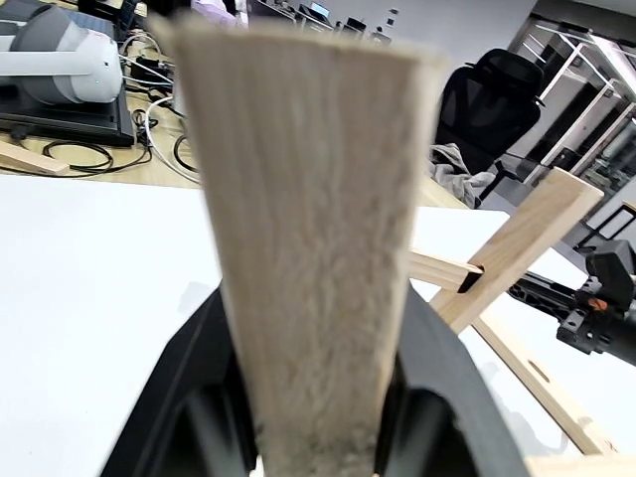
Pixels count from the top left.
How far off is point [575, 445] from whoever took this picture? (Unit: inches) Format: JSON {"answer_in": 13.1}
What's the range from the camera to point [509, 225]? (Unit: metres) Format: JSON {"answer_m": 0.264}
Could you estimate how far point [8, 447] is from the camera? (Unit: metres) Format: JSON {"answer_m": 0.167}
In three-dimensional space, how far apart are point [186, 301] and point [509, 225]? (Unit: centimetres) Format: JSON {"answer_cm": 30.1}
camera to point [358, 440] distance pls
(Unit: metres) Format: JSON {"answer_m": 0.061}
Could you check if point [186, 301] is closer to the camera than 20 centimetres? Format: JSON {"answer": false}
